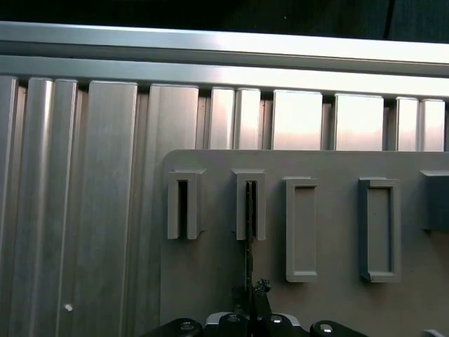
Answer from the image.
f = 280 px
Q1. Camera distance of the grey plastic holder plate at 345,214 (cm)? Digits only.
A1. 16.8

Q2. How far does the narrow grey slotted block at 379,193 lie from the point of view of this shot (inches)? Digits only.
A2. 6.3

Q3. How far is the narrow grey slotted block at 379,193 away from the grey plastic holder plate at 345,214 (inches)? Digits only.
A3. 0.9

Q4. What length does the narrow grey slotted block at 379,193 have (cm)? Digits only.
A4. 5.9

